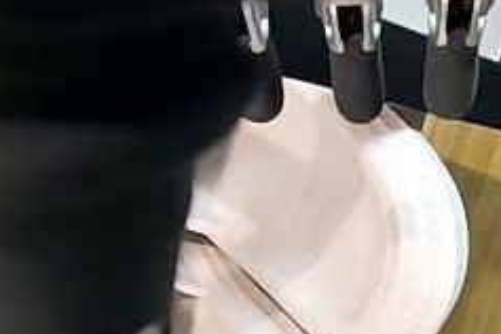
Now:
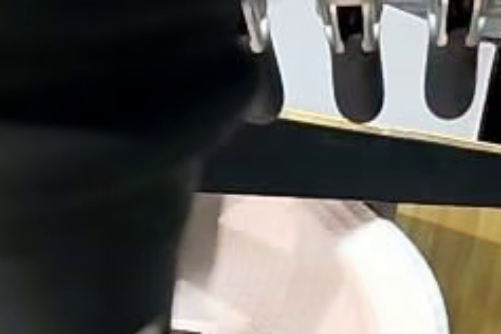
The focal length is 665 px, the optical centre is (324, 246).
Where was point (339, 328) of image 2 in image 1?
[353, 240]
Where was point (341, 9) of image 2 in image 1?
on the gripper
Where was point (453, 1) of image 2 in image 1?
on the gripper
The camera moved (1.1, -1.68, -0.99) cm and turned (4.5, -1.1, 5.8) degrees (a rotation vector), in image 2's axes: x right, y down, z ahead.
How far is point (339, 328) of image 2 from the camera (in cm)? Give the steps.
In image 1: (353, 240)
Lens distortion: small
With the camera's turn undone = (353, 240) rotated by (-4.5, 1.1, -5.8) degrees = (368, 289)
Parallax in y = 289 − 328 = -39 px
Pixels from centre = 289 − 246 = 43 px
Depth = (focal length × move down − pixels from centre × move ahead) / parallax = (665 × (-1.68) − 43 × (-0.99)) / (-39) = (-1117.2 − (-42.57)) / (-39) = -1074.63 / (-39) = 27.6 cm
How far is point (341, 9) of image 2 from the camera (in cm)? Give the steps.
In image 1: it moves with the camera, so can't triangulate
Estimated depth ≈ 15.3 cm
